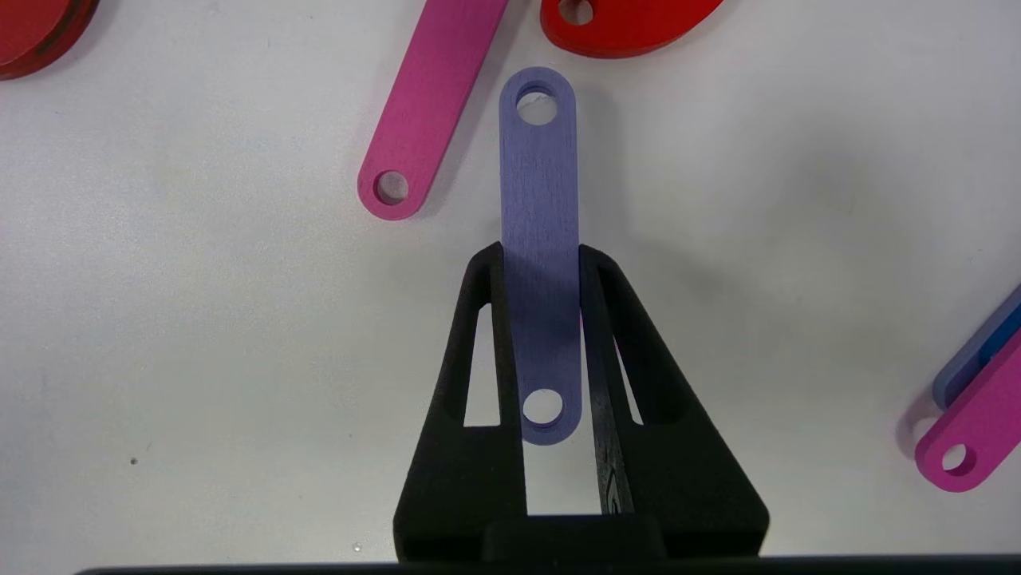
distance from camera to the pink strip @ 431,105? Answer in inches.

5.1

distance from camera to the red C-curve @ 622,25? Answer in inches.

5.1

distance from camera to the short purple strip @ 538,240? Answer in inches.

4.6

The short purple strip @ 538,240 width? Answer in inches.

0.7

